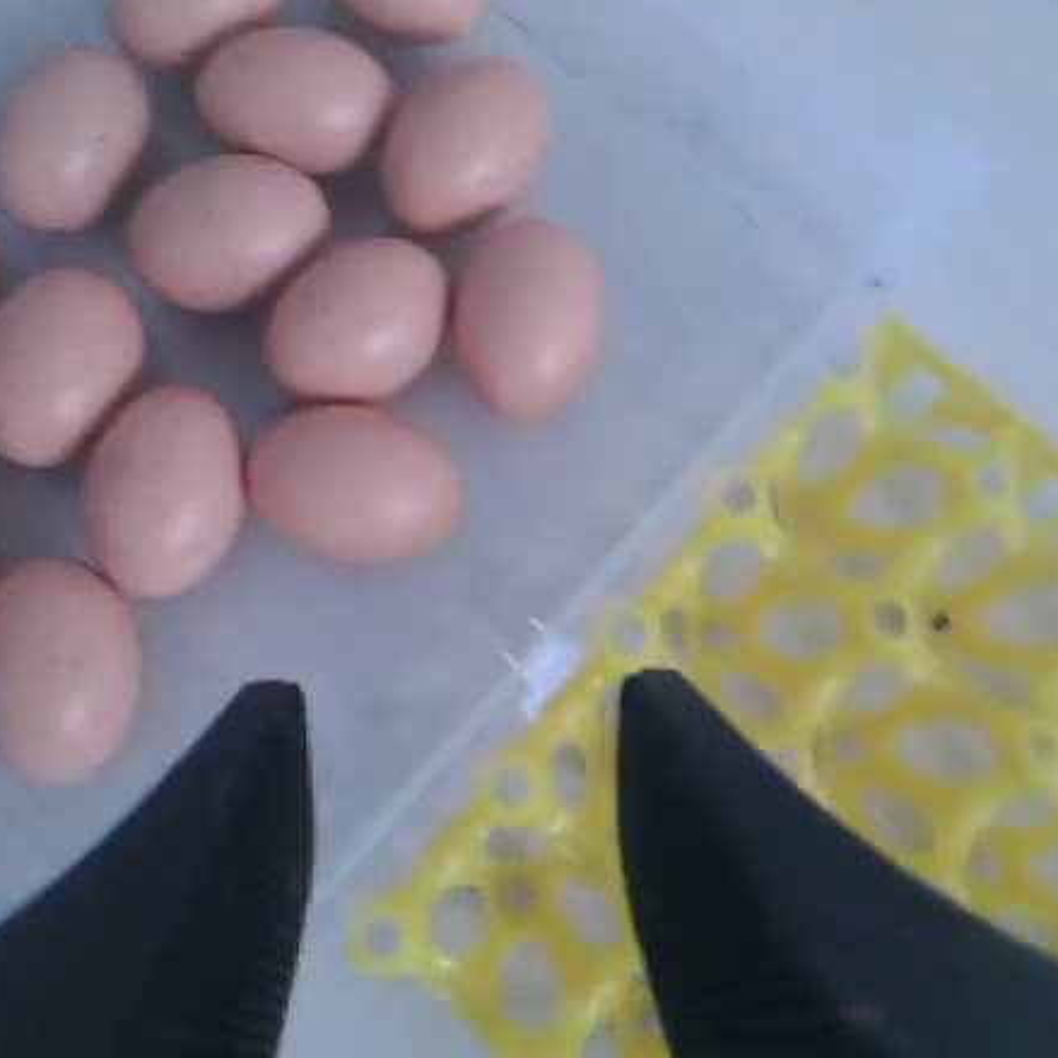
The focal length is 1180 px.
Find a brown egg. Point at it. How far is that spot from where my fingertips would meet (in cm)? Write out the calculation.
Where the fingertips would meet: pixel (463, 766), depth ≈ 12.0 cm
Brown egg: pixel (56, 647), depth ≈ 30.3 cm
Ahead = object depth - fingertip depth = 30.3 - 12.0 = 18.3 cm
Right of the fingertips ≈ -10.1 cm
Down from the fingertips ≈ 2.1 cm
Distance = √(ahead² + right² + down²) = √(18.3² + (-10.1)² + 2.1²) = 21.0 cm
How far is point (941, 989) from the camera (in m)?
0.07
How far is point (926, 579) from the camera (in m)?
0.33
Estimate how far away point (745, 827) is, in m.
0.09
